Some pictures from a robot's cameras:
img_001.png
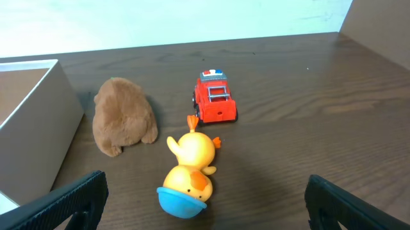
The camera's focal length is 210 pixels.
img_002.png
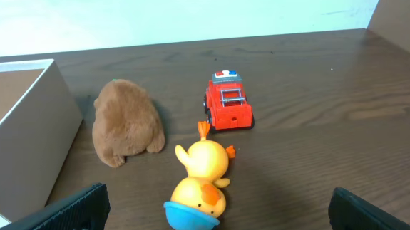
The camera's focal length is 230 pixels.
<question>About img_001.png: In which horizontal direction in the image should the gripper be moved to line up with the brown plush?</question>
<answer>Left</answer>
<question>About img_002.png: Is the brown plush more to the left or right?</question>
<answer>Left</answer>
